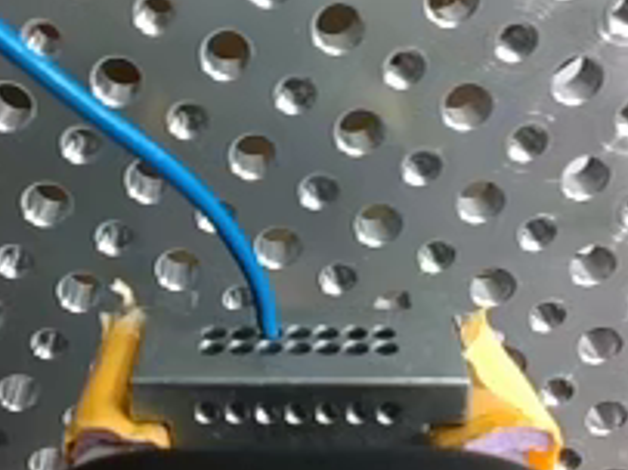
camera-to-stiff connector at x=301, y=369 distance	113 millimetres
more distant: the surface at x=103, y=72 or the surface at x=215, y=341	the surface at x=103, y=72
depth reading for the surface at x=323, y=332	119 millimetres
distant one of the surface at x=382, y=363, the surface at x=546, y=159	the surface at x=546, y=159
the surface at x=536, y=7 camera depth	164 millimetres
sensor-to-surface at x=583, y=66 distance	174 millimetres
